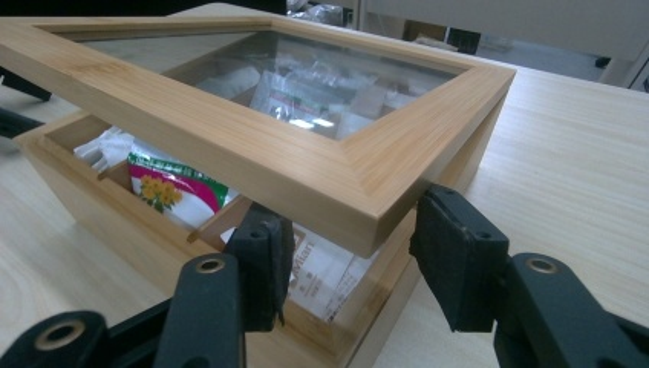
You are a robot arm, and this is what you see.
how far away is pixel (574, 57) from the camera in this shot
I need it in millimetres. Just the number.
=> 1964
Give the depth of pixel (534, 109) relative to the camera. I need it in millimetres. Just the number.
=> 366
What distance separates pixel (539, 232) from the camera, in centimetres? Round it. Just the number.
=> 24
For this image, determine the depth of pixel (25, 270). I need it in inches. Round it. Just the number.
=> 9
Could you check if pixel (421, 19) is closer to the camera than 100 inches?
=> Yes
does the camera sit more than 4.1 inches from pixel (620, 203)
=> Yes
